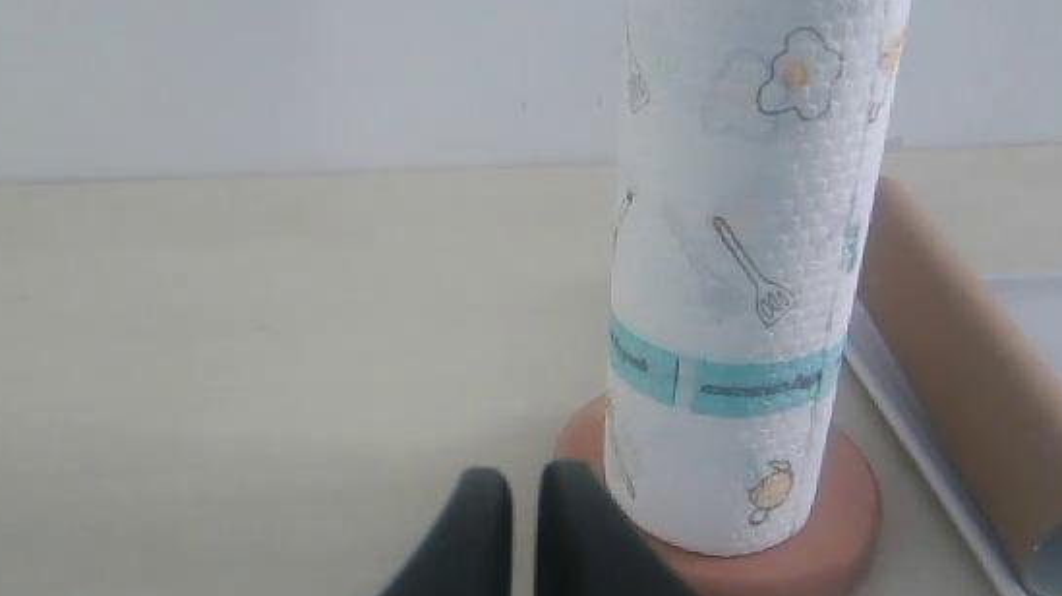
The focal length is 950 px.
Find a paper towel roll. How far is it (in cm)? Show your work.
Pixel: (763, 192)
Edges: (618, 218), (867, 231)
Size in the image = sqrt((867 - 618)^2 + (231 - 218)^2) = 249 px
Physical size ≈ 7.0 cm
Depth = focal length * physical size / size in the image = 950 * 7.0 / 249 = 26.7 cm
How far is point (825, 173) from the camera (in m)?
0.250
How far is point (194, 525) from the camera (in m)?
0.382
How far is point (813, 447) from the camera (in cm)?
31.7
